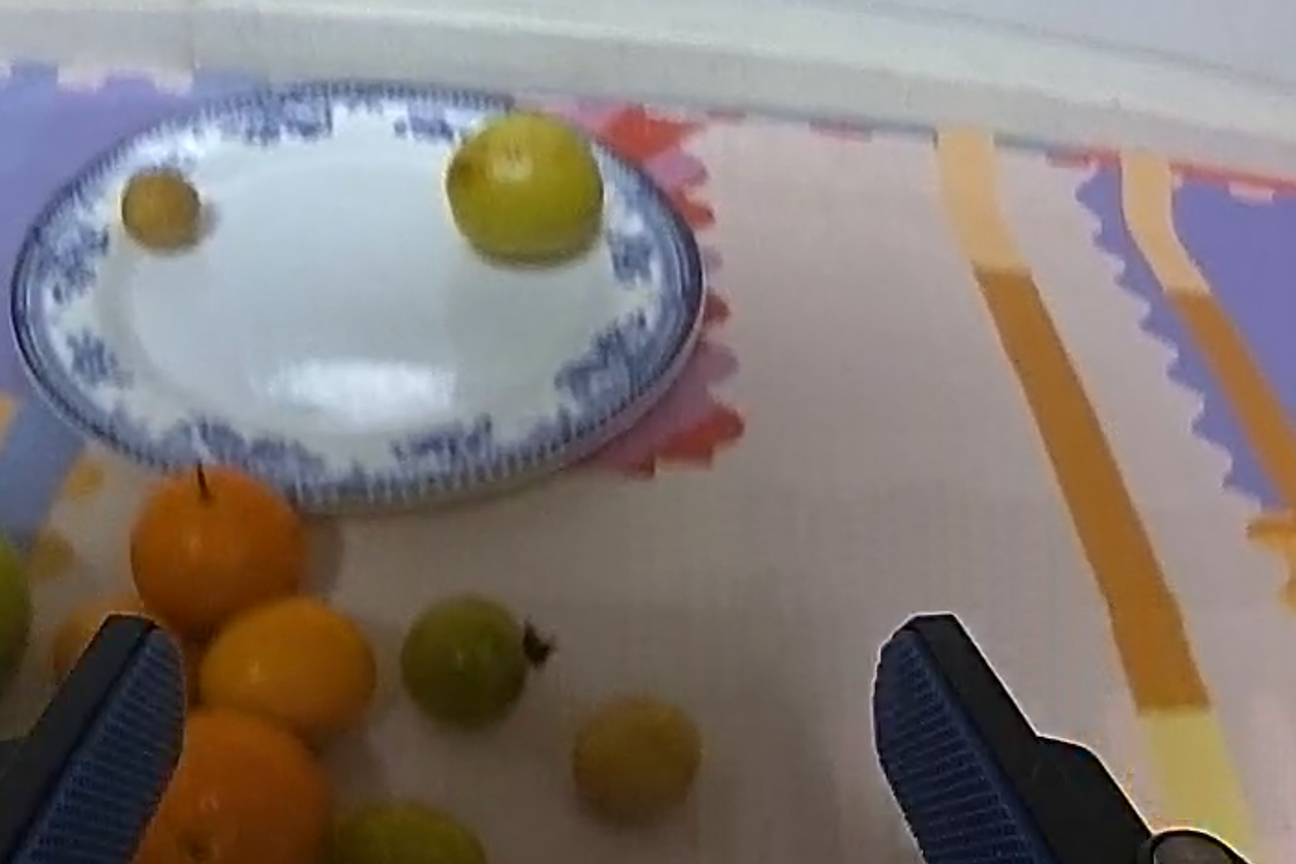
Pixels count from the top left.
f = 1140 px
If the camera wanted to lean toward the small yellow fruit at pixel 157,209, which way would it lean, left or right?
Left.
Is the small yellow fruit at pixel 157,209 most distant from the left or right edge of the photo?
Right.
